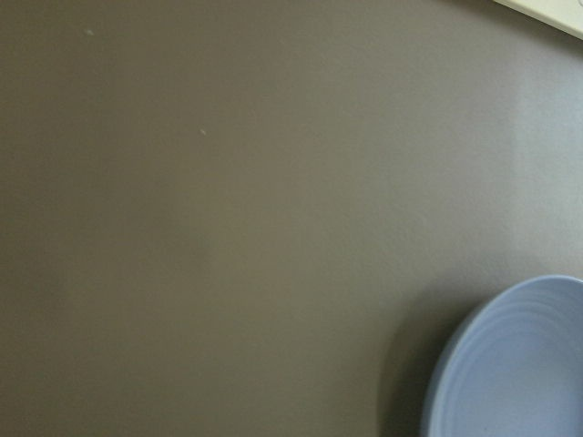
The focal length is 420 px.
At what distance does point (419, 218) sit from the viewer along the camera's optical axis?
0.293 metres

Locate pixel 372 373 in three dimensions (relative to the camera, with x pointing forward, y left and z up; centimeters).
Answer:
(27.3, -5.2, -9.9)

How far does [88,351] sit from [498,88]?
0.330 meters

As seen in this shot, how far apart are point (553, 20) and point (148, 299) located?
1.230 ft

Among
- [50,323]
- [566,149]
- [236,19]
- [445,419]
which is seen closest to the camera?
[50,323]

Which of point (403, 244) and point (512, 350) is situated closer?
point (403, 244)

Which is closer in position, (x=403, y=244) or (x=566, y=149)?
(x=403, y=244)

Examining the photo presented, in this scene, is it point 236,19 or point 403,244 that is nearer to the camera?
point 236,19

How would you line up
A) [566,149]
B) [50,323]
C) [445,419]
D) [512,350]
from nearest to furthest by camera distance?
[50,323], [445,419], [512,350], [566,149]

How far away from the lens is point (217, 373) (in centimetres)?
23.7

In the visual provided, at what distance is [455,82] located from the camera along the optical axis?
30.9cm

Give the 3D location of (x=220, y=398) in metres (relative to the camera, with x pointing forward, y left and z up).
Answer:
(0.237, 0.040, -0.099)

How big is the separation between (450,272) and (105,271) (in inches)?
8.84

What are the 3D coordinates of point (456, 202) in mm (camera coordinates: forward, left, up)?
(306, -119, 13)

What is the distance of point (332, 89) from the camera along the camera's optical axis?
271 mm

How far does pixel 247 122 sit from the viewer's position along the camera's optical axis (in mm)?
250

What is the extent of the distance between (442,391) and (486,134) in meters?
0.188

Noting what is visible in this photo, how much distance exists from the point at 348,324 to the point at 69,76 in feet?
0.692

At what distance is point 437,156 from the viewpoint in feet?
0.987

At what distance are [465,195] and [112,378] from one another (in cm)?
25.7

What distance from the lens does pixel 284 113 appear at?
25.9cm

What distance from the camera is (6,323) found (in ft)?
0.657

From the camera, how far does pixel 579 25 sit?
354 mm
